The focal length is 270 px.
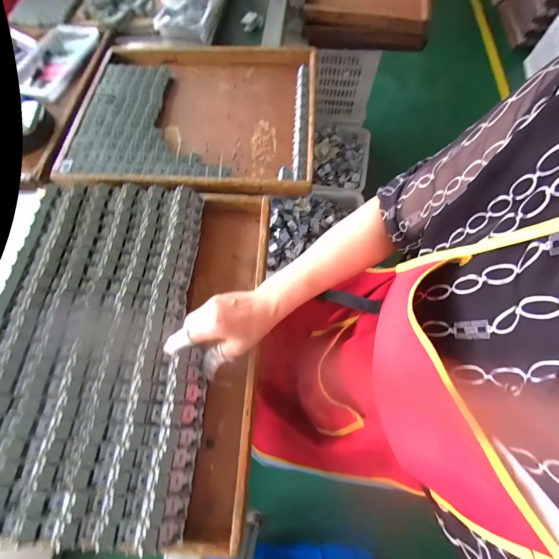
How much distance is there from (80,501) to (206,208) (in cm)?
43.3

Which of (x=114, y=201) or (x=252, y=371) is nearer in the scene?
(x=252, y=371)

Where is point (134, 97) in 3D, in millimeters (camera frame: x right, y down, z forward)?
(-332, -416, 616)

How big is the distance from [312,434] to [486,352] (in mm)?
375

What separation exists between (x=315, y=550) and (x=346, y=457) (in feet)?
2.778

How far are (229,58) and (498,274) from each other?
73.9 centimetres

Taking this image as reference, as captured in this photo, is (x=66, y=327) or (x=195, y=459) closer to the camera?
(x=195, y=459)

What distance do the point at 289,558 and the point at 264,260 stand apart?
1003 mm

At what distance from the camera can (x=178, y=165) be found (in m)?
0.530

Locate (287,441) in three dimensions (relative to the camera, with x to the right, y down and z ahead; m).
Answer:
(0.015, 0.319, 0.533)

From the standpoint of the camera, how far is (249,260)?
0.477 metres

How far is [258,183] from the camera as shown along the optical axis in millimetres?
494

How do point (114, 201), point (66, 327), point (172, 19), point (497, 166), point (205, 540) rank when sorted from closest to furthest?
point (497, 166), point (205, 540), point (66, 327), point (114, 201), point (172, 19)

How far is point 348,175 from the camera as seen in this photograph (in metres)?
1.133

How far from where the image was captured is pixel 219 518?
1.119 feet

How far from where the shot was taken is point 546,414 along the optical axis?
0.148 metres

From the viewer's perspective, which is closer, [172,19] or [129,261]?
[129,261]

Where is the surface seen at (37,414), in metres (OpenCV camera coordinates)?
(-0.307, 0.171, 0.342)

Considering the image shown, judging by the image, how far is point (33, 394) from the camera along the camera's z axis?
353mm

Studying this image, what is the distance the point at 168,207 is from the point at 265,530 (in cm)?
113.2

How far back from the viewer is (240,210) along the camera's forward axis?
1.655ft

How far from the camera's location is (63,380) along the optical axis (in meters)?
0.363

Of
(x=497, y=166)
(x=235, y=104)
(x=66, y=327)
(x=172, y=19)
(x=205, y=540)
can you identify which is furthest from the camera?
(x=172, y=19)
